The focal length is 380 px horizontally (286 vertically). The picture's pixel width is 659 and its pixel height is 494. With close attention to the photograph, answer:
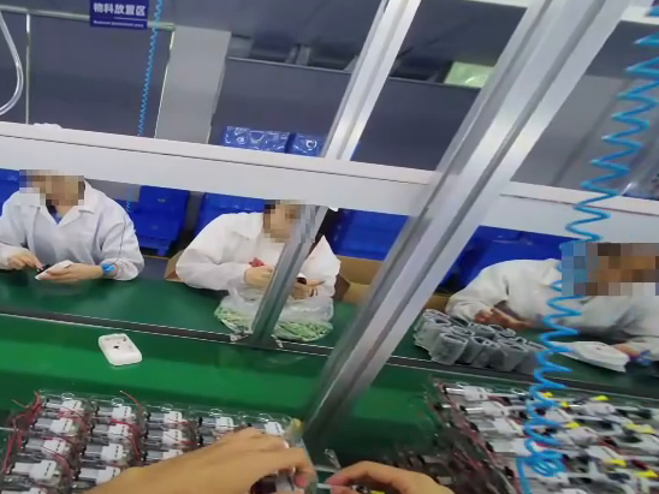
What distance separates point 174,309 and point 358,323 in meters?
0.713

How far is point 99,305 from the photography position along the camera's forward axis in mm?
894

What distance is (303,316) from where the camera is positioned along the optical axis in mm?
986

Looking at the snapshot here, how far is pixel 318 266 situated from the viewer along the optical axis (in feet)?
4.111

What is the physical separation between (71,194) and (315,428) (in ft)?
3.188

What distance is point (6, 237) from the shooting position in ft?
2.970

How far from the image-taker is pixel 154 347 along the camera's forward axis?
2.210ft

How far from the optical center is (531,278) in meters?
1.643

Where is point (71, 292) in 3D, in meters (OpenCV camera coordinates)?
(-0.691, 0.159, 0.896)

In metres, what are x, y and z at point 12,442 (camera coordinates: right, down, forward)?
(-0.283, 0.249, 0.259)

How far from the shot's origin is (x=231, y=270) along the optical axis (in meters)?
1.005

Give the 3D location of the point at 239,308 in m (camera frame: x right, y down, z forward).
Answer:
(-0.192, 0.186, 0.871)

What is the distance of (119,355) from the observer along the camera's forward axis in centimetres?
59.7

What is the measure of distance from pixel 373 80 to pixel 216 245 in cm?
64.3

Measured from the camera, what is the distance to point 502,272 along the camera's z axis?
5.486 feet
